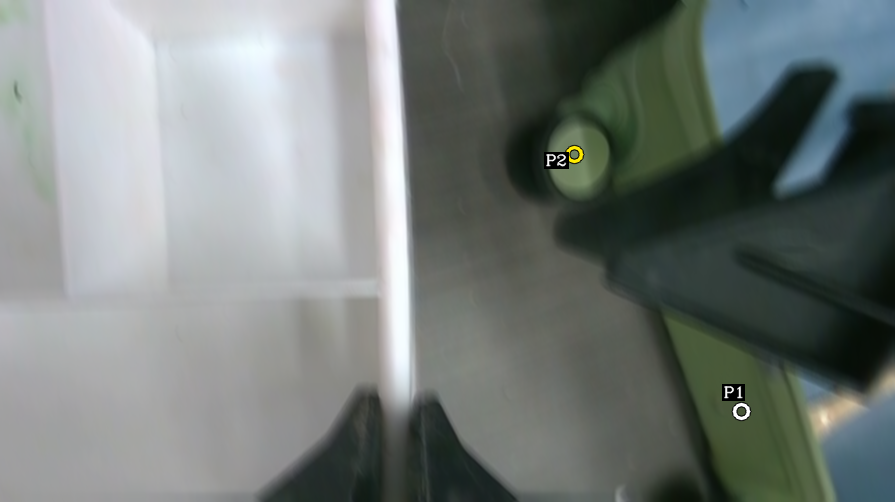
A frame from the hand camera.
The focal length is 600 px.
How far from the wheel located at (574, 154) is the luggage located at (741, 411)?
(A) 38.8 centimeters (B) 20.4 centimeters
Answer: B
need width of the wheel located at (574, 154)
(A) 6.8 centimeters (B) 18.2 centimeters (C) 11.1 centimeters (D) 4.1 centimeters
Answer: A
